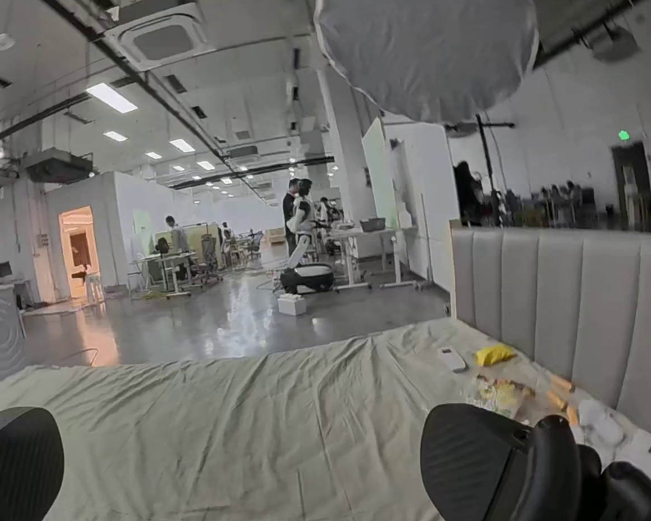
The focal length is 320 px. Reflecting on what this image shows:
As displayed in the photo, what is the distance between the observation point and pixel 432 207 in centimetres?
327.4

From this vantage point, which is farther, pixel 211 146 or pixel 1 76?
pixel 211 146

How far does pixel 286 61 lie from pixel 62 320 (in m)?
7.24

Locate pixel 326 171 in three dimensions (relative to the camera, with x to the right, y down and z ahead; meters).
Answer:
(0.063, -2.070, 7.378)

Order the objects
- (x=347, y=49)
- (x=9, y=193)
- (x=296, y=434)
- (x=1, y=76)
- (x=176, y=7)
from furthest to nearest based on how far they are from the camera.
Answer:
(x=9, y=193), (x=1, y=76), (x=176, y=7), (x=347, y=49), (x=296, y=434)

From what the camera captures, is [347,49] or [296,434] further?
[347,49]

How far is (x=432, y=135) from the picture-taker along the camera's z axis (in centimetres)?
282.7

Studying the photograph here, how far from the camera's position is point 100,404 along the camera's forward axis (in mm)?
744

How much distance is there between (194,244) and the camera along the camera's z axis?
6368 mm

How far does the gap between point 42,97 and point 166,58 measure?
465.2 centimetres

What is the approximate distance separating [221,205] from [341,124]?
3387 millimetres

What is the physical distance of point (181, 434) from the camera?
2.087 feet

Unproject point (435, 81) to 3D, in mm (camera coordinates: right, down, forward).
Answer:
(461, -667, 1085)

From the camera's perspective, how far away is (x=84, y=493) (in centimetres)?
38.4

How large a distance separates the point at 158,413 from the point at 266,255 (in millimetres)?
6483

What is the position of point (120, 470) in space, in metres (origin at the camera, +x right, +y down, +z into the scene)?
(-0.398, 0.455, 0.478)

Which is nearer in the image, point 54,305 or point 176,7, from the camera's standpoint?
point 176,7

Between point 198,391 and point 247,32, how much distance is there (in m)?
6.78

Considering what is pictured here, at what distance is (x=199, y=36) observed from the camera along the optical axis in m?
2.79

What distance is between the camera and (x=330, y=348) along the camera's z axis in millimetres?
1137

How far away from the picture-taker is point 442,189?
289.9 cm

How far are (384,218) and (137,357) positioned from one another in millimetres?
3232

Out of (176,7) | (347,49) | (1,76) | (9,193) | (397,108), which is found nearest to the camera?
(347,49)
